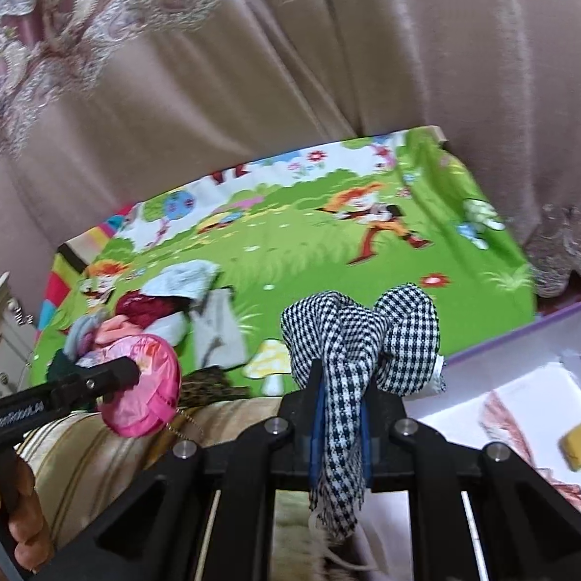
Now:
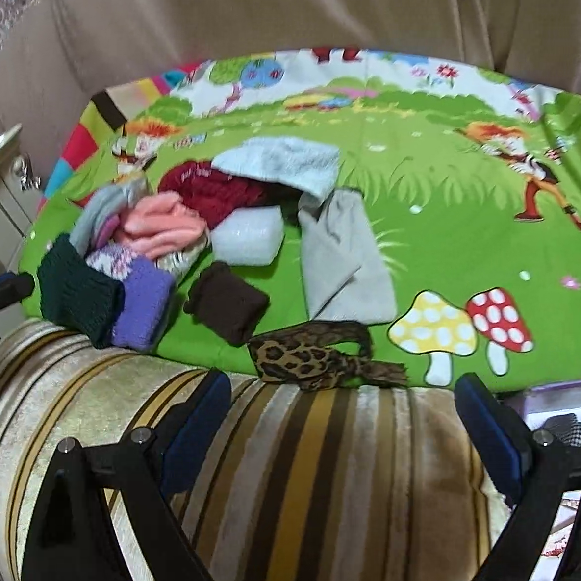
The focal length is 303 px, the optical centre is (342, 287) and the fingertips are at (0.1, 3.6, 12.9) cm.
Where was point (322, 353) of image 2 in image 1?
[193, 386]
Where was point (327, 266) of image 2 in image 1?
[203, 340]
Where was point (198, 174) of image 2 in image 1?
[135, 300]
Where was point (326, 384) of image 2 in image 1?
[199, 403]
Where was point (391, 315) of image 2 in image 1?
[243, 360]
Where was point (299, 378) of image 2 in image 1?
[183, 401]
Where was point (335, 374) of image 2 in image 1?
[205, 397]
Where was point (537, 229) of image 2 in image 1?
[368, 265]
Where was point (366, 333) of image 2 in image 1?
[222, 372]
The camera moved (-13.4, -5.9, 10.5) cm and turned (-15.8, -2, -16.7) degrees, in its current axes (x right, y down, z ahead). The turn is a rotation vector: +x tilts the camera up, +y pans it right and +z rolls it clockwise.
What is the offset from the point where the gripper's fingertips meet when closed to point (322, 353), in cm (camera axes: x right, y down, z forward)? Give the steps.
Same point in image 1: (193, 386)
Lens distortion: too large to triangulate
Estimated depth: about 16.9 cm
Right of the camera = (x - centre x) * depth / focal length = (322 - 342) * 16.9 / 303 = -1.1 cm
Down from the camera = (y - centre y) * depth / focal length = (353 - 287) * 16.9 / 303 = 3.7 cm
Offset = (right, down, depth) - fingertips = (-1.1, 3.7, 16.9) - (0.1, 3.6, 12.9) = (-1.2, 0.1, 4.0) cm
If I closed now, would that point be between the fingertips? no
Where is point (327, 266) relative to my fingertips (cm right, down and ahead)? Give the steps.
Same point in image 1: (203, 340)
Lens distortion: too large to triangulate
Estimated depth: about 21.1 cm
Right of the camera = (x - centre x) * depth / focal length = (327 - 342) * 21.1 / 303 = -1.0 cm
Down from the camera = (y - centre y) * depth / focal length = (266 - 287) * 21.1 / 303 = -1.5 cm
Offset = (right, down, depth) - fingertips = (-1.0, -1.5, 21.1) - (0.1, 3.6, 12.9) = (-1.1, -5.1, 8.2) cm
If I closed now, would that point be between the fingertips? no
